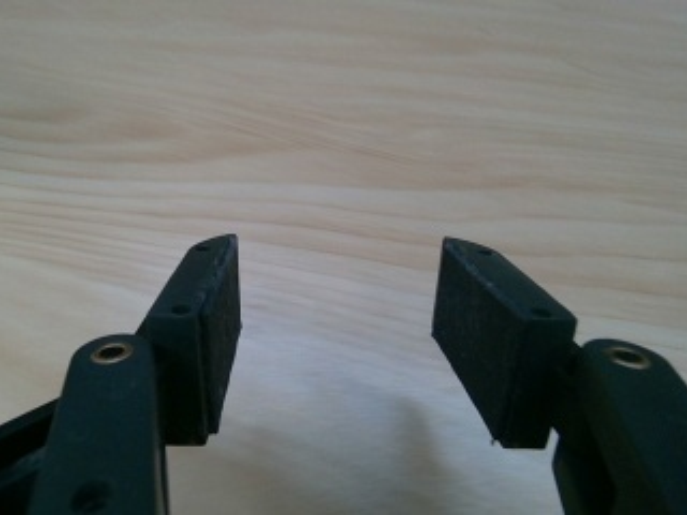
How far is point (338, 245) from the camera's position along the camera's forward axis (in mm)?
168

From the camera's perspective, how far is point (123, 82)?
24.0 cm

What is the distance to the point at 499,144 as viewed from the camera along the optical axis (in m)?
0.204

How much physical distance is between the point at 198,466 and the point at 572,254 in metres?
0.137

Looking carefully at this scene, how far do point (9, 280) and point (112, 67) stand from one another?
14.9 cm

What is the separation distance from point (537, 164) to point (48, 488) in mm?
197

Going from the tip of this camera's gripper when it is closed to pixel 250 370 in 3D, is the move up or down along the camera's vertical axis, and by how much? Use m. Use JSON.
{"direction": "down", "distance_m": 0.027}

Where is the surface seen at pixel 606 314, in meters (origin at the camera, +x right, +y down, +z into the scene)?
(0.081, 0.018, 0.152)

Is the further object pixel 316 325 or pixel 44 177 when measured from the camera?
pixel 44 177

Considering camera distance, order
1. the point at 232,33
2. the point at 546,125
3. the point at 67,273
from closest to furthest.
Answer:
1. the point at 67,273
2. the point at 546,125
3. the point at 232,33

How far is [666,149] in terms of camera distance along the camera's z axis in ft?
0.665

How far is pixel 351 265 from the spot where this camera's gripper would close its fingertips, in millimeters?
50

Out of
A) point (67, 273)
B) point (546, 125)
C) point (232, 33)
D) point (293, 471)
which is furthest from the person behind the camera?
point (232, 33)

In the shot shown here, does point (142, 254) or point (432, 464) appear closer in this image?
point (432, 464)

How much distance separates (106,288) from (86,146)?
0.287 ft

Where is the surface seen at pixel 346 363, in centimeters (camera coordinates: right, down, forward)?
(0.1, 3.2, 13.9)

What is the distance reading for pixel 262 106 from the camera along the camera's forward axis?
22.4 centimetres

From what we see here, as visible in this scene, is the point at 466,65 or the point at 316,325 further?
the point at 466,65

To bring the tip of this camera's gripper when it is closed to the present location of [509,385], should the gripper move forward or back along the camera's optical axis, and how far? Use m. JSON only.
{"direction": "back", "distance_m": 0.035}

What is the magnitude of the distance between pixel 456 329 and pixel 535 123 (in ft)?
0.497

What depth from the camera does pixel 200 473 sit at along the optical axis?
119mm

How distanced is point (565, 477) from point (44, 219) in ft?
0.623

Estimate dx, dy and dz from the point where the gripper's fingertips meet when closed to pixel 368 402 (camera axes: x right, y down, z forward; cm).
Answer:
(0.9, 3.4, 1.9)

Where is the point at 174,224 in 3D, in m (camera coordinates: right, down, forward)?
(-0.065, -0.013, 0.174)

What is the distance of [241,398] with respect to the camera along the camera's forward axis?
132 millimetres

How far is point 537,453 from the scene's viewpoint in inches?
4.91

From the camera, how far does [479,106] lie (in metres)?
0.222
